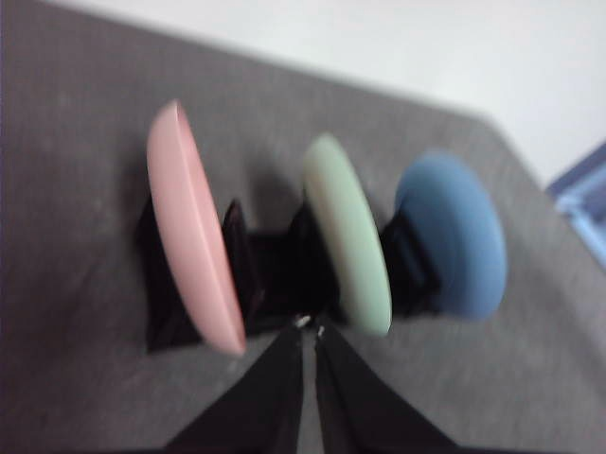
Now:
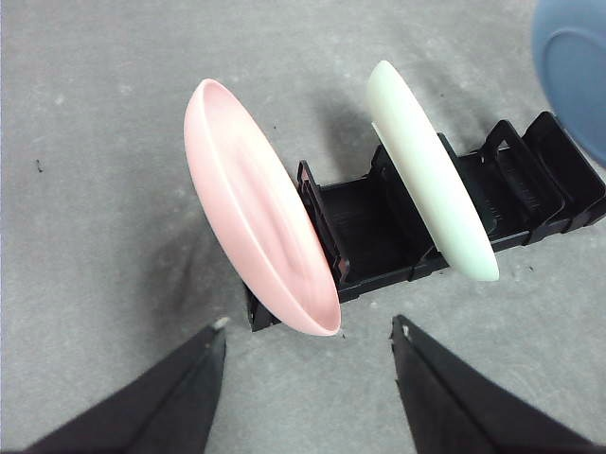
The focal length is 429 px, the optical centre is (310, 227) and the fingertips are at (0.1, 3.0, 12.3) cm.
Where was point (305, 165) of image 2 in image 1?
[237, 204]
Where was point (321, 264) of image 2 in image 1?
[232, 296]
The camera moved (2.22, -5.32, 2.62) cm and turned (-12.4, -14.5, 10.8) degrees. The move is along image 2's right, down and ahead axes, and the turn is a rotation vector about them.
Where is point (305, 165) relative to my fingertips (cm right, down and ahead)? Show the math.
Same point in image 1: (237, 204)
Lens distortion: small
With the camera's turn undone = (237, 204) rotated by (12.4, 14.5, -10.8) degrees = (333, 113)
Shift in y = 113 − 165 = -52 px
Pixels from centre = 113 − 227 = -114 px
Depth = (focal length × move down − pixels from centre × move ahead) / shift = (429 × (-5.32) − (-114) × 2.62) / (-52) = (-2282.28 − (-298.68)) / (-52) = -1983.6 / (-52) = 38.1 cm
Right of the camera = (x − centre x) × depth / focal length = (305 − 310) × 38.1 / 429 = -0.4 cm
Down from the camera = (y − centre y) × depth / focal length = (165 − 227) × 38.1 / 429 = -5.5 cm
From the fingertips = (right, down, depth) − fingertips = (-0.4, -5.5, 38.1) − (0.1, 3.0, 12.3) = (-0.5, -8.5, 25.8) cm
Would closing now pinch that exact spot? no
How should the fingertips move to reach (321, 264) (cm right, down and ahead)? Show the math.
Same point in image 1: (232, 296)
Lens distortion: small
With the camera's turn undone = (232, 296) rotated by (12.4, 14.5, -10.8) degrees = (347, 205)
Shift in y = 205 − 264 = -59 px
Pixels from centre = 205 − 227 = -22 px
Depth = (focal length × move down − pixels from centre × move ahead) / shift = (429 × (-5.32) − (-22) × 2.62) / (-59) = (-2282.28 − (-57.64)) / (-59) = -2224.64 / (-59) = 37.7 cm
Right of the camera = (x − centre x) × depth / focal length = (321 − 310) × 37.7 / 429 = 1.0 cm
Down from the camera = (y − centre y) × depth / focal length = (264 − 227) × 37.7 / 429 = 3.3 cm
From the fingertips = (right, down, depth) − fingertips = (1.0, 3.3, 37.7) − (0.1, 3.0, 12.3) = (0.9, 0.3, 25.4) cm
Would closing now pinch that exact spot? no
